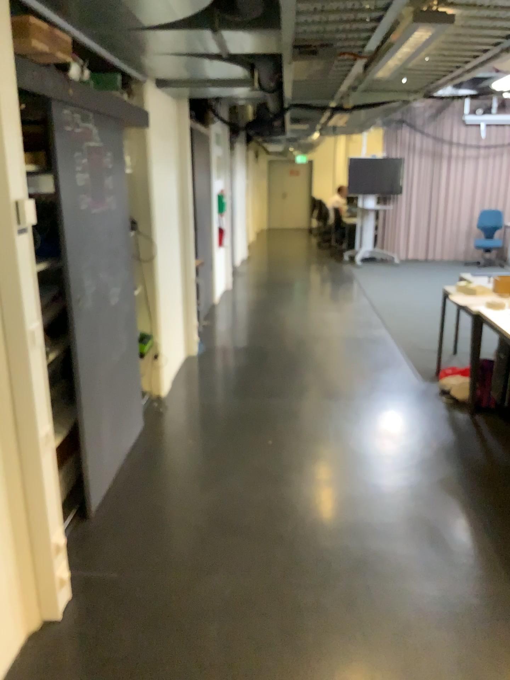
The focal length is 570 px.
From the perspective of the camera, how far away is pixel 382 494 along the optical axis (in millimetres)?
2957

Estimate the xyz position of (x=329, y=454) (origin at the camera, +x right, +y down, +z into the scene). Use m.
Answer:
(0.45, 0.72, 3.39)

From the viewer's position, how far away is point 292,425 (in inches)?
150

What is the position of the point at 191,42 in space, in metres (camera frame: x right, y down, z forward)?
(-0.28, -1.30, 2.56)

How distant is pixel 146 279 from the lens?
406 cm

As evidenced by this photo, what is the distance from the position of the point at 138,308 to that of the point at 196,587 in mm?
2173

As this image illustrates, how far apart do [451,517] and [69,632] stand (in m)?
1.77

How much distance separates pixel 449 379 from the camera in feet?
13.3

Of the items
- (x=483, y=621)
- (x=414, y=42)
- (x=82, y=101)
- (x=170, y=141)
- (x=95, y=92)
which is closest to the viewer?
(x=483, y=621)

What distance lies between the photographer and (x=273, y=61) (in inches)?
117

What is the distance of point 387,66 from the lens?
105 inches

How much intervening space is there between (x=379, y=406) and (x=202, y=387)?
137 cm

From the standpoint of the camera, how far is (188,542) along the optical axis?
2.58 metres

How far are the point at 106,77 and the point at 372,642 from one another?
3041 mm

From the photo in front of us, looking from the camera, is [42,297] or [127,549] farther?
[42,297]

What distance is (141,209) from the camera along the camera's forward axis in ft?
12.8

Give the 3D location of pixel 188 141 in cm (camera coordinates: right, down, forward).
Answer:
(-54, -160, 475)

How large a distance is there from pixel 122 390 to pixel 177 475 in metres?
0.58

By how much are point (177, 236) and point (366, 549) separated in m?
2.81

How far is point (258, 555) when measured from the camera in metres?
2.49

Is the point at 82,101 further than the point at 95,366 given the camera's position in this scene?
No

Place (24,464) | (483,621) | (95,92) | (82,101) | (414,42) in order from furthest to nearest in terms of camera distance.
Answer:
(95,92) > (82,101) > (414,42) > (483,621) > (24,464)

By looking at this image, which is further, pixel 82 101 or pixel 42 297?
pixel 42 297
